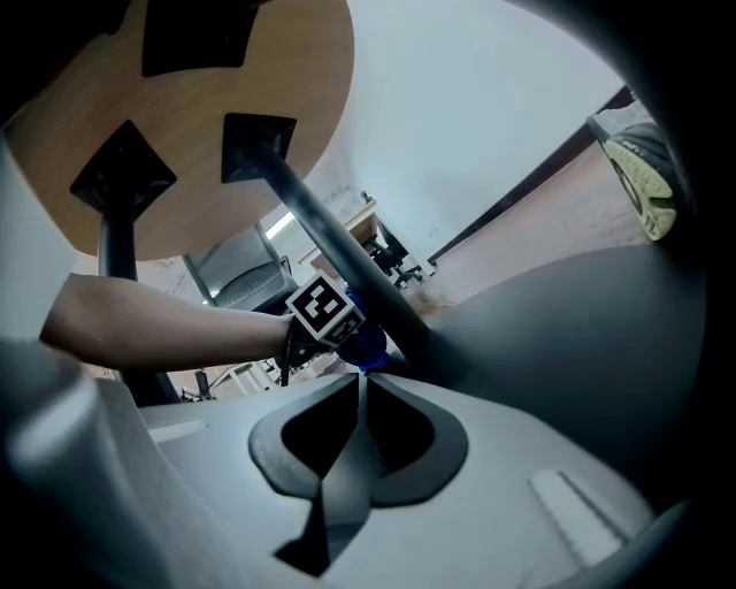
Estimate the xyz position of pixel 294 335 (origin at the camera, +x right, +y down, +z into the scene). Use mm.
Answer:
(-95, 65, 233)

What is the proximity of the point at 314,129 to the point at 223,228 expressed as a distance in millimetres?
495

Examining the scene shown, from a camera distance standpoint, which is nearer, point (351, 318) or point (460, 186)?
point (351, 318)

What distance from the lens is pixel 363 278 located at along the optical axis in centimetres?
33.6

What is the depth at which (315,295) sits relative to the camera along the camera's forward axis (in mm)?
208

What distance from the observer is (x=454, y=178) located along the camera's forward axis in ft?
4.059

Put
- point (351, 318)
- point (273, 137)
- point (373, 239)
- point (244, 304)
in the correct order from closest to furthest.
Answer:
point (351, 318) → point (273, 137) → point (244, 304) → point (373, 239)

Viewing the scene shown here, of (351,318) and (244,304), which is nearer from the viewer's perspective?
(351,318)

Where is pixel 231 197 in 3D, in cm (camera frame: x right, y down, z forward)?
(-44.8, -31.5, 47.9)

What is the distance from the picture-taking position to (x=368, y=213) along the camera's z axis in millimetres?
1301

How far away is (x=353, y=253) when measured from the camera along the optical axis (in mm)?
340

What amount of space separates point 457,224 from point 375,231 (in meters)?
0.843

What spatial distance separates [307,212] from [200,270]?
777 mm

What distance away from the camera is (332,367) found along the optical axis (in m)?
0.766

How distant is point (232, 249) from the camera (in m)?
0.771

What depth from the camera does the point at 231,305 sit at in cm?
76.5

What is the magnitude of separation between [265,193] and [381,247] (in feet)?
4.085
